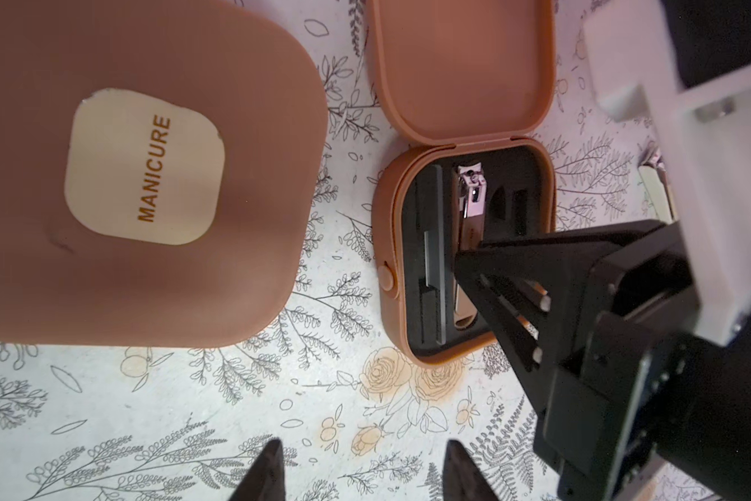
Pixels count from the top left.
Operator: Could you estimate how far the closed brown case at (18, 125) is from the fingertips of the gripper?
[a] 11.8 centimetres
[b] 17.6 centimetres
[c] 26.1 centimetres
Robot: [a] 11.8 centimetres
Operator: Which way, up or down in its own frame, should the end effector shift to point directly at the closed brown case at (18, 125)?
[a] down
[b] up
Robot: [b] up
